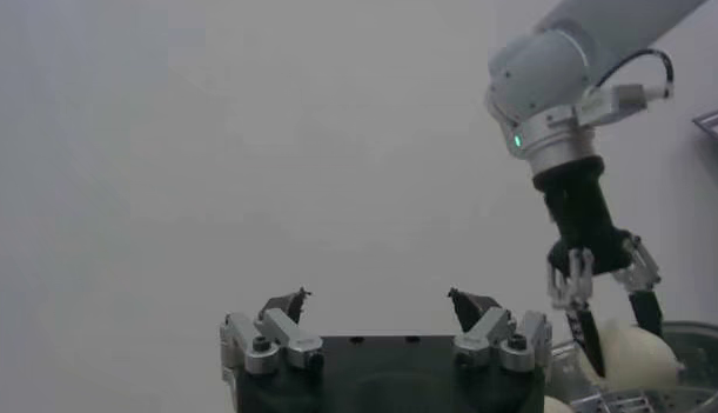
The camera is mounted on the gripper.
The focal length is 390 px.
1. From the camera's point of view, is point <280, 21> or the bun @ <629, 353> farther away? Answer in a sentence.
The farther one is point <280, 21>.
2. Which is farther from the spot the photo was taken from, point <611, 374> or point <99, 52>? Answer in a sentence.
It's point <99, 52>.
3. What is the direct line distance between the bun @ <629, 353> and point <88, 402>? Tell me briefly.
roughly 786 millimetres
4. Point <88, 402> — depth? Tell me briefly.
Estimated at 645 millimetres.
5. Length of the straight line joining point <369, 72> and point <280, 21>? Tell me briefly.
Roughly 212 millimetres.
6. Along the viewing direction, how far away is point <126, 46>? Answer in a sentence.
It's 750 millimetres away.
7. Looking at this photo, is point <369, 72> or point <566, 213> farther from where the picture was taken? Answer in a sentence.
That's point <369, 72>.
8. So how far is point <126, 46> from point <99, 52>? Tell me briefly.
roughly 51 millimetres
